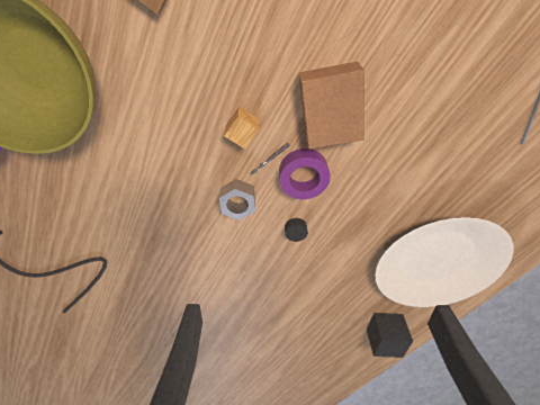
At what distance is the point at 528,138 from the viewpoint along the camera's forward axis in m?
0.372

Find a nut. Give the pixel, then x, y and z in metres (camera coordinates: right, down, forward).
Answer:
[237, 207], at (-0.037, 0.006, 0.405)

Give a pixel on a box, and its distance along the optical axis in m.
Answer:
(333, 105), 0.315 m

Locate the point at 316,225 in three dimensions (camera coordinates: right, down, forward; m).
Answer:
(0.058, 0.029, 0.437)

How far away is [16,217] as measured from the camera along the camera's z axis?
0.418m

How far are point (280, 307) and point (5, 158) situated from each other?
0.408 meters

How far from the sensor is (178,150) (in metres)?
0.367

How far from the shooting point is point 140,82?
323mm

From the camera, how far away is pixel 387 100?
1.120 feet

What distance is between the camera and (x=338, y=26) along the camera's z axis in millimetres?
300

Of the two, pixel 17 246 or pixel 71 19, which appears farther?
pixel 17 246

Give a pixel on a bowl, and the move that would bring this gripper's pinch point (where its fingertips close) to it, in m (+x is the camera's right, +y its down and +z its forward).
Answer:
(3, 70), offset (-0.260, -0.164, 0.169)

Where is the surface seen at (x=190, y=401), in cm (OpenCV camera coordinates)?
(-16.8, 42.0, 73.1)

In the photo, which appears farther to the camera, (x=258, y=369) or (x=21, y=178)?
(x=258, y=369)

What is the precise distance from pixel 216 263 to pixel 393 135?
27.5 centimetres

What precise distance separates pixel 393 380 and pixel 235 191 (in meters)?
2.647

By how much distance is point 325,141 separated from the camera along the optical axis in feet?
1.105

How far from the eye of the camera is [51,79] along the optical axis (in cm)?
31.4

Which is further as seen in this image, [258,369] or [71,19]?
[258,369]

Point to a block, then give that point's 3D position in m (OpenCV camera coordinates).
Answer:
[242,127], at (-0.026, -0.070, 0.328)

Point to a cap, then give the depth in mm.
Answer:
[296, 230], 423 mm

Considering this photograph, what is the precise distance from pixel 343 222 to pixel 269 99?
182 mm
